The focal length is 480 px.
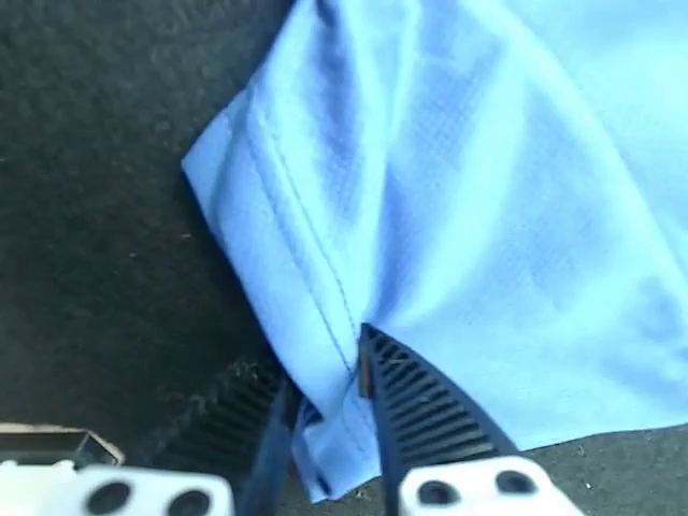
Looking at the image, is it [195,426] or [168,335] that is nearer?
[195,426]

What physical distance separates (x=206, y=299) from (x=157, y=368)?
2.7cm

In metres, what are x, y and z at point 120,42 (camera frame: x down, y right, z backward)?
(-0.041, -0.044, -0.092)

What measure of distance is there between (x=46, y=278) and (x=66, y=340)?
1.8 cm

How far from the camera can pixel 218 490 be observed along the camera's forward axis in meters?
0.072

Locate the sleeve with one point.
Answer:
(291, 247)

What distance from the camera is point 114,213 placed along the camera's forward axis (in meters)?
0.108

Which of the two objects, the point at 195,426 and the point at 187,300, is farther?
the point at 187,300

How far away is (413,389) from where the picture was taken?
3.93 inches

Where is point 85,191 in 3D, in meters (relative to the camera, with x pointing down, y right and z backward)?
(-0.014, -0.058, -0.105)

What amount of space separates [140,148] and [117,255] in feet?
0.089

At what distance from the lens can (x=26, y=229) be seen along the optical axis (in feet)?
0.359

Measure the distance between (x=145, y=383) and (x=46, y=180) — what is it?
0.191 ft

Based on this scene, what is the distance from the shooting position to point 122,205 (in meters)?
0.107

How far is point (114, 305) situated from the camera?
0.120 meters

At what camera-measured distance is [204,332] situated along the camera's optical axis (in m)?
0.124

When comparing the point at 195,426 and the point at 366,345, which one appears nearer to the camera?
the point at 195,426

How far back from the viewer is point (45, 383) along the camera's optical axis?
0.433 ft
